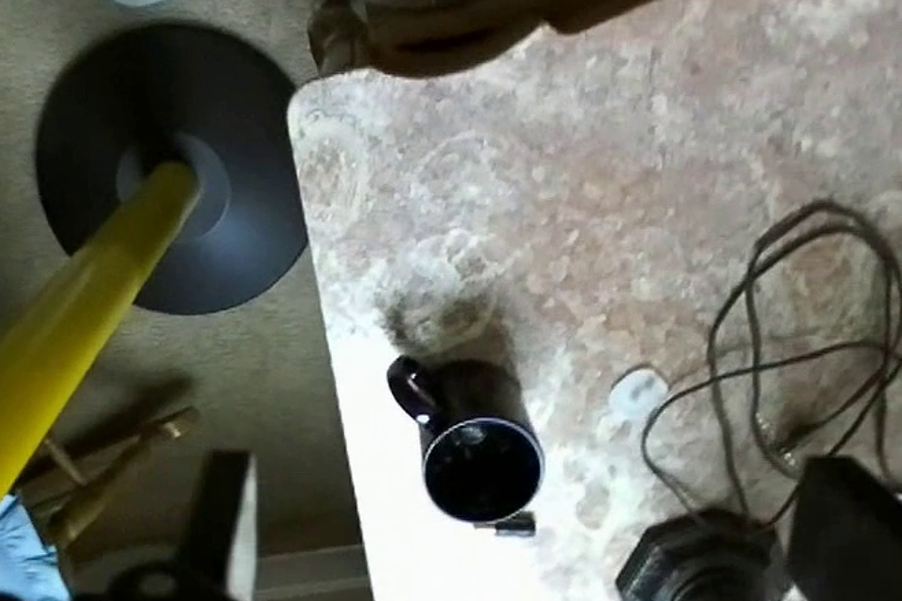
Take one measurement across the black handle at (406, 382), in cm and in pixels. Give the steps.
Actual size ≈ 4.9 cm
Edges: (389, 365), (438, 414)
Size in pixels = √((438 - 389)² + (414 - 365)²) = 69 px
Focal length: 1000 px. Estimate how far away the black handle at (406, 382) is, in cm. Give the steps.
Distance from the camera = focal length × actual size / size in pixels = 1000 × 4.9 / 69 = 71.0 cm
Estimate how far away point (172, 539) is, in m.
1.472
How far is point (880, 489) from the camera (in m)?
0.140
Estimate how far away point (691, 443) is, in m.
0.758
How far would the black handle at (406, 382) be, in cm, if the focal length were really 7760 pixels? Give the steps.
Distance from the camera = focal length × actual size / size in pixels = 7760 × 4.9 / 69 = 551.1 cm
